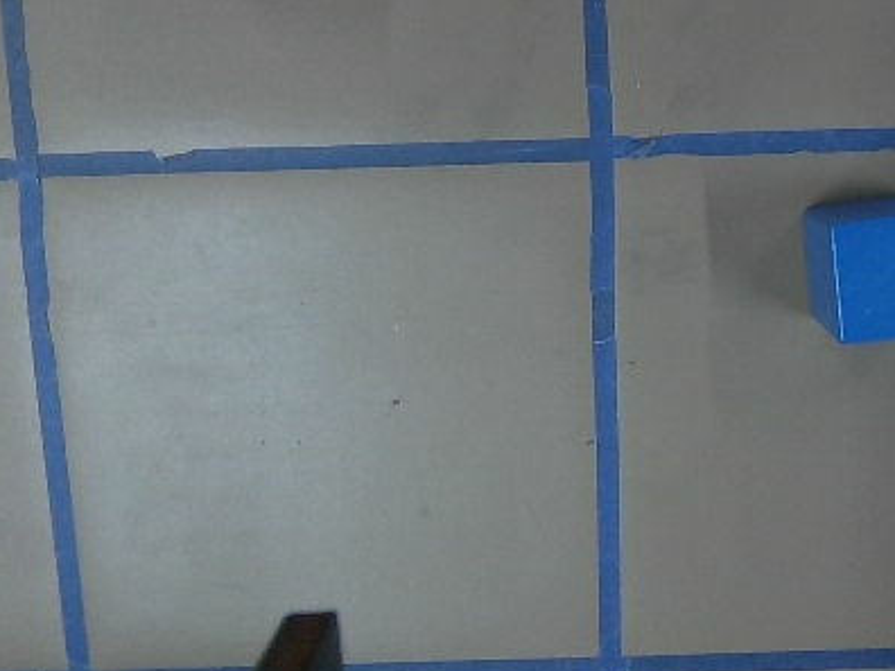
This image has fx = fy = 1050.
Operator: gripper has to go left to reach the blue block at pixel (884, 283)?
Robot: No
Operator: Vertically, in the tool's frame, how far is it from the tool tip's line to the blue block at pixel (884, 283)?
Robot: 0.7 inches up
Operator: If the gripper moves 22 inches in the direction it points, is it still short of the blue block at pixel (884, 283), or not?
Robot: No
